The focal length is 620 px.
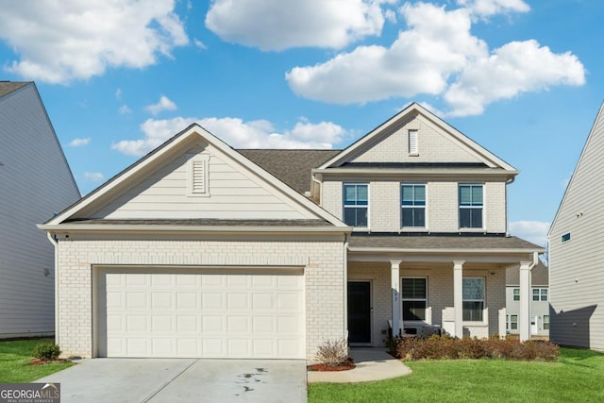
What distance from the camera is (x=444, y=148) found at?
71.9 ft

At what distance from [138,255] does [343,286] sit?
209 inches

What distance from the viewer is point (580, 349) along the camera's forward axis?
23719 millimetres

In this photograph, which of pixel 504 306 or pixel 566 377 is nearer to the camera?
pixel 566 377

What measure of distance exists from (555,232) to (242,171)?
1823 centimetres

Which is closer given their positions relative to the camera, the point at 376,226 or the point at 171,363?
the point at 171,363

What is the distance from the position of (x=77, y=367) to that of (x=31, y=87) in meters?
15.7

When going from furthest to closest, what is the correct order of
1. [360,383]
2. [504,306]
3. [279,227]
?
[504,306], [279,227], [360,383]

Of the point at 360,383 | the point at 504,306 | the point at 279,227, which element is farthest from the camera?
the point at 504,306

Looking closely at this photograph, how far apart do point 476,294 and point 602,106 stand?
8862mm

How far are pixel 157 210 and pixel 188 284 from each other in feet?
6.92

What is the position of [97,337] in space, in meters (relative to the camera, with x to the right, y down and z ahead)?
(-5.20, 3.46, 15.74)

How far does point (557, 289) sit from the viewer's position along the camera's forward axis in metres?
28.1

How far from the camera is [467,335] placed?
833 inches

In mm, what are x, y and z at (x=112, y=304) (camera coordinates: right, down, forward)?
(-4859, 2641, 15883)

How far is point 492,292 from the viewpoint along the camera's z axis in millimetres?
21547

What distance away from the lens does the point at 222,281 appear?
16000 millimetres

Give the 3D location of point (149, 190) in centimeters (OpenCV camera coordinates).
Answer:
(-402, -30, 1631)

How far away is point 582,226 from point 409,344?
11.8 meters

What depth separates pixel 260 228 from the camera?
51.4ft

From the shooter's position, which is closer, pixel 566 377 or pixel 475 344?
pixel 566 377

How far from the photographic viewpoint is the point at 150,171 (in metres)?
16.3

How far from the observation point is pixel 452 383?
1294 centimetres
